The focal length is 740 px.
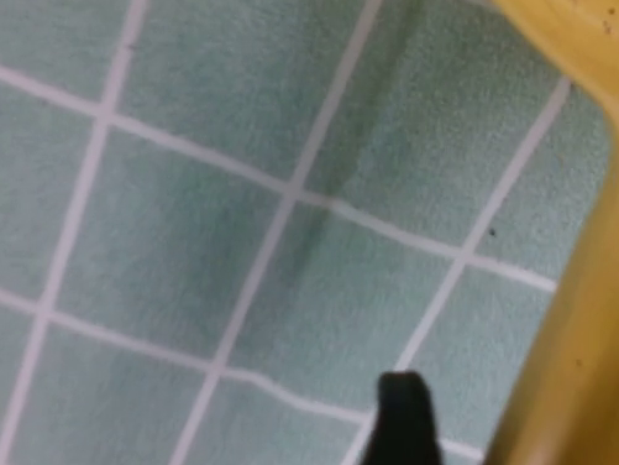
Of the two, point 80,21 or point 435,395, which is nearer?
point 80,21

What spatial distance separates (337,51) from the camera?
173 millimetres

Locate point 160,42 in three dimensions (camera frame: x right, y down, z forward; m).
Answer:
(-0.034, -0.044, 0.174)

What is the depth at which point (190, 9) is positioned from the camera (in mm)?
171

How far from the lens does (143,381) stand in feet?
0.702

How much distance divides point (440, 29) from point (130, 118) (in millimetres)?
76

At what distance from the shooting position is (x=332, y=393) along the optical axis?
21.3 centimetres

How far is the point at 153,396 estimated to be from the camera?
0.216 meters

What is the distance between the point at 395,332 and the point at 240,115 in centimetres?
7.3

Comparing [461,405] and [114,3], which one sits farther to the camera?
[461,405]

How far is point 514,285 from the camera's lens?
196 millimetres

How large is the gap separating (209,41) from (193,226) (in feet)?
0.155

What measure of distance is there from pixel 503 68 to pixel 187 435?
5.37 inches

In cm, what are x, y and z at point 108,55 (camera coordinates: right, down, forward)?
(-4.7, -4.1, 17.6)

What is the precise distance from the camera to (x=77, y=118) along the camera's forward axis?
7.19 inches

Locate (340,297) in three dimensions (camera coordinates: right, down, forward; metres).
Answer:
(0.008, 0.017, 0.200)

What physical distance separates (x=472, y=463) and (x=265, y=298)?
0.082 metres

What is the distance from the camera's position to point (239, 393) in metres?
0.215

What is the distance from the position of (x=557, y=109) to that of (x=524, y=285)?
0.047 m

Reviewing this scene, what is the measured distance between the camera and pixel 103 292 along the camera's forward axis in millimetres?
202
